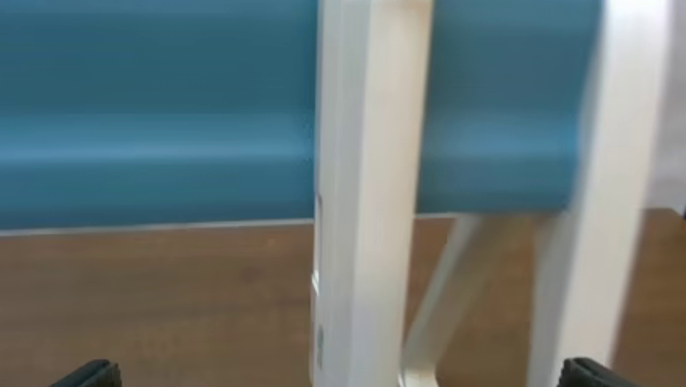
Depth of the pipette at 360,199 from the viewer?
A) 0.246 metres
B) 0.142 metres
B)

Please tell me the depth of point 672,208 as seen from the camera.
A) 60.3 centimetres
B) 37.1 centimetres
A)

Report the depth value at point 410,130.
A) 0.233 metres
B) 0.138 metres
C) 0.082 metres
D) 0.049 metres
B)

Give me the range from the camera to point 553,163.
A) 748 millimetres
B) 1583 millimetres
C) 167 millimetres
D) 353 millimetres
C)

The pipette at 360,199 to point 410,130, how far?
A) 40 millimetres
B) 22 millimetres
B)

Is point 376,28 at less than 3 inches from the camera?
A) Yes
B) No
B)

